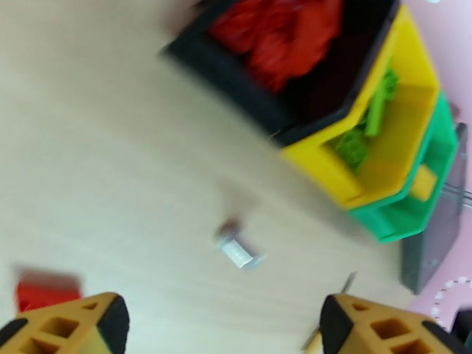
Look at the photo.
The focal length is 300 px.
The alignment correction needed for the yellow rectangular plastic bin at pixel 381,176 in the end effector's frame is 16.2 cm right and 5.1 cm down.
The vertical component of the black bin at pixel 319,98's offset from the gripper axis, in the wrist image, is 3.0 cm up.
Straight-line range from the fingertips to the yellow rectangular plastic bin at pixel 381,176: 24.6 cm.
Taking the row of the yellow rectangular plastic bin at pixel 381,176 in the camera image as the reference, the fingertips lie below it.
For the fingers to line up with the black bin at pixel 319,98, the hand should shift 7.2 cm right.
